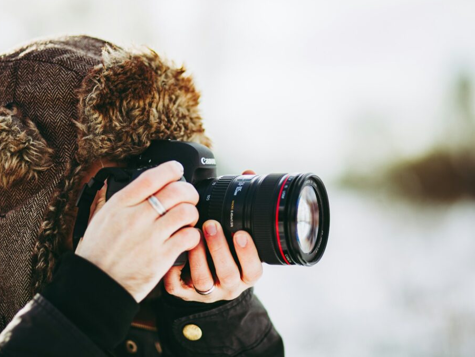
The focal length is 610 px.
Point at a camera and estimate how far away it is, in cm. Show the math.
Position in the image: (233, 203)
Edges: (99, 170), (328, 224)
Apparent span = √((328 - 99)² + (224 - 170)²) = 235 px
True span ≈ 21.8 cm
Depth = focal length × true span / apparent span = 610 × 21.8 / 235 = 56.6 cm
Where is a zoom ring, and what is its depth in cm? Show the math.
Position in the image: (267, 219)
Edges: (266, 261), (268, 175)
Apparent span = √((268 - 266)² + (261 - 175)²) = 86 px
True span ≈ 7.8 cm
Depth = focal length × true span / apparent span = 610 × 7.8 / 86 = 55.3 cm
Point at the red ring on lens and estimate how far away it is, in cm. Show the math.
Position in the image: (277, 219)
Edges: (283, 260), (288, 174)
Apparent span = √((288 - 283)² + (260 - 174)²) = 86 px
True span ≈ 7.7 cm
Depth = focal length × true span / apparent span = 610 × 7.7 / 86 = 54.6 cm
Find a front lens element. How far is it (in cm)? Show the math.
Position in the image: (307, 219)
Edges: (306, 252), (308, 185)
Apparent span = √((308 - 306)² + (252 - 185)²) = 67 px
True span ≈ 6.4 cm
Depth = focal length × true span / apparent span = 610 × 6.4 / 67 = 58.3 cm
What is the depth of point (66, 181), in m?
0.573
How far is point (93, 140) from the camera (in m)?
0.572
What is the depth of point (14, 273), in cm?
57.7
